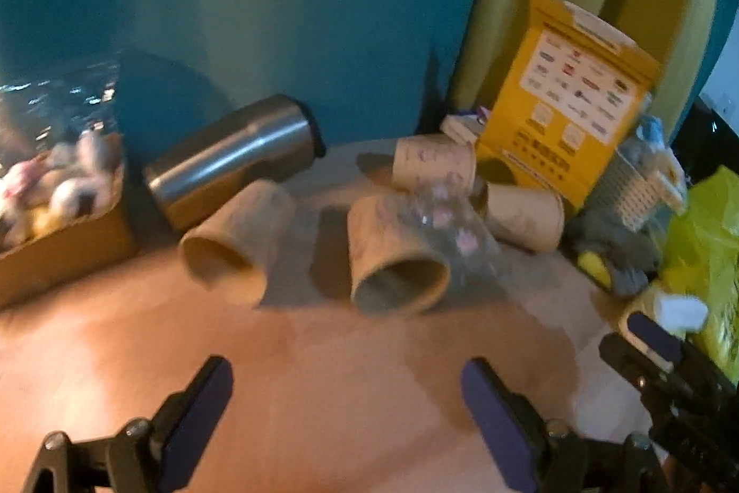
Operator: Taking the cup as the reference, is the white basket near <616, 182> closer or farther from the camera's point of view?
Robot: farther
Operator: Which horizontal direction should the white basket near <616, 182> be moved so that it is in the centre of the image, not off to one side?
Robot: left
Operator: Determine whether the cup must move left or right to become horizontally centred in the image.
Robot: right
